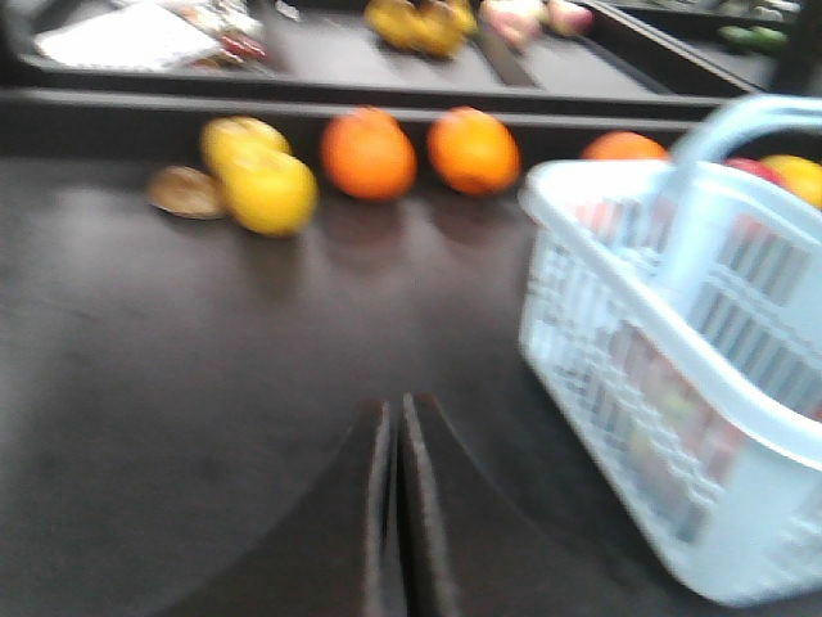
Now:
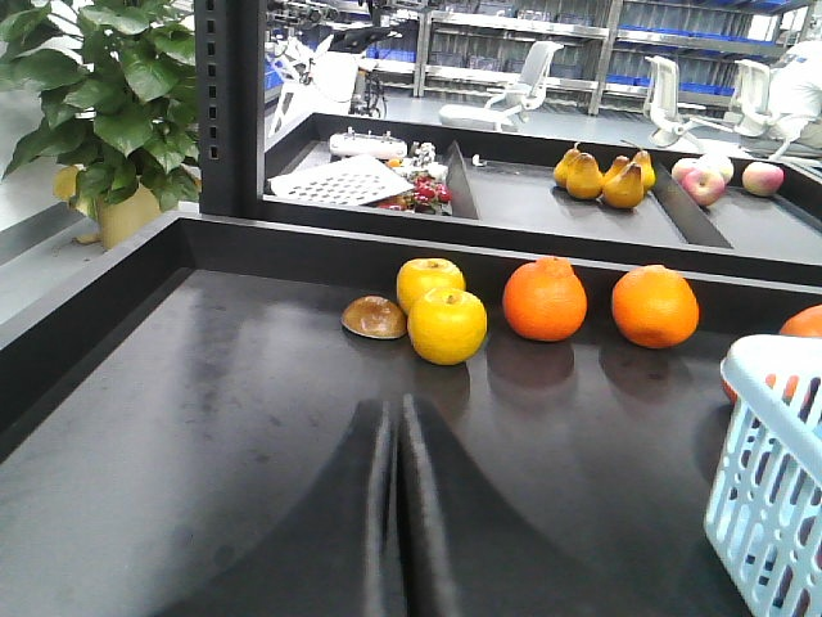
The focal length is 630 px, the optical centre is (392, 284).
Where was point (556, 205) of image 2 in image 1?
[373, 55]
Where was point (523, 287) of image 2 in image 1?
[347, 145]
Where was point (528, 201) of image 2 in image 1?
[345, 53]
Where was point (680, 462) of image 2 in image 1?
[503, 296]
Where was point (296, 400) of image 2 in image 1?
[110, 293]
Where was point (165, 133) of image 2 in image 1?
out of view
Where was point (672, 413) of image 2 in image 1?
[495, 253]
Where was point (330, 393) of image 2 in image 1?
[150, 281]
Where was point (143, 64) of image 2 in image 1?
out of view
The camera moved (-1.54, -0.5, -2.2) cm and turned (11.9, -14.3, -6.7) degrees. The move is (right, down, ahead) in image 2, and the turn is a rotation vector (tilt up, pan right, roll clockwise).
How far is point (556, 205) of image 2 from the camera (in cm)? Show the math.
In image 1: (373, 55)
Lens distortion: small
With the camera's turn undone = (373, 55) rotated by (-11.9, 14.3, 6.7) degrees = (549, 199)
Disparity in x = 549 − 556 = -7 px, too small to triangulate
Depth ≈ 128.0 cm
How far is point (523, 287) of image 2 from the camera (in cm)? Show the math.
In image 1: (347, 145)
Lens distortion: small
With the camera's turn undone = (347, 145) rotated by (-11.9, 14.3, 6.7) degrees = (514, 282)
Disparity in x = 514 − 523 = -9 px, too small to triangulate
Depth ≈ 73.4 cm
